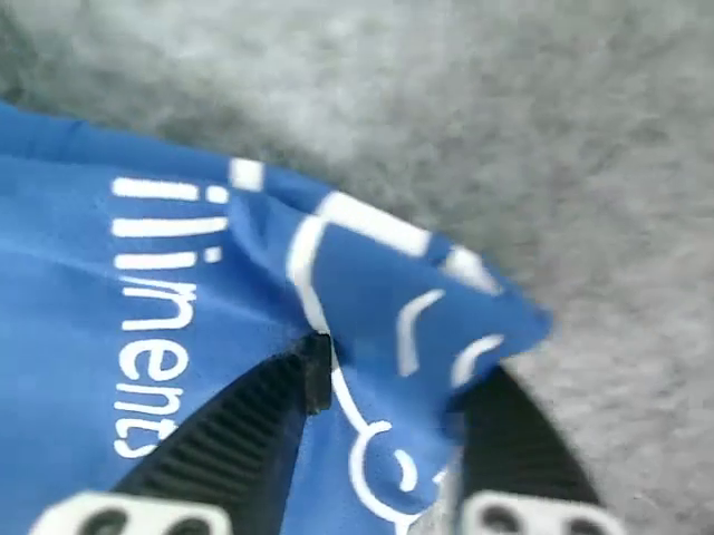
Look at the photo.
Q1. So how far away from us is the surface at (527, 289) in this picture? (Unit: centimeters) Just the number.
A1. 11.2

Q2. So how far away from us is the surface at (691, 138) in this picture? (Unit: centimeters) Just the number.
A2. 9.5

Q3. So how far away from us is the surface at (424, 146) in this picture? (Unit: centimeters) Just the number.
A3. 9.5

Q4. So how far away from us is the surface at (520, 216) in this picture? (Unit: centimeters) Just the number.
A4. 10.4

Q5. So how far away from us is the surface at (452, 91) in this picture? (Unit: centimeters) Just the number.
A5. 9.0

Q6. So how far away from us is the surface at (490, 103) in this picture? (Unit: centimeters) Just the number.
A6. 9.1

